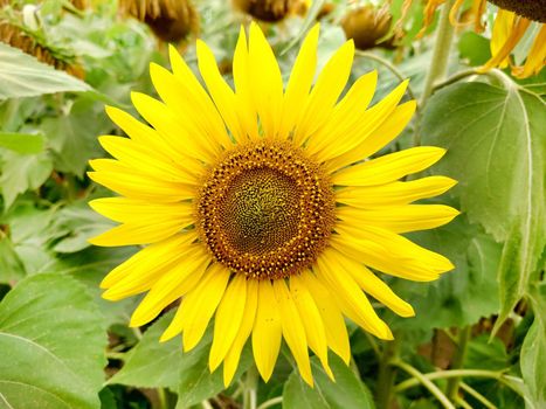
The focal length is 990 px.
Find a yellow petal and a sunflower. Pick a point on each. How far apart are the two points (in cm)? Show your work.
Yellow petal: at (394, 192), depth ~ 52.7 cm
Sunflower: at (268, 206), depth ~ 56.9 cm
Difference in the image plane ~ 6.8 cm
Depth difference = 56.9 - 52.7 = 4.2 cm
Total distance = sqrt(difference in the image plane**2 + depth difference**2) = sqrt(6.8**2 + 4.2**2) = 8.0 cm
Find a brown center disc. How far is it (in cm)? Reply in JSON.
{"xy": [265, 209], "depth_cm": 56.7}
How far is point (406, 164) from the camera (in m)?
0.523
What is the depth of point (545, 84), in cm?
60.8
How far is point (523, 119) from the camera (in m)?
0.589
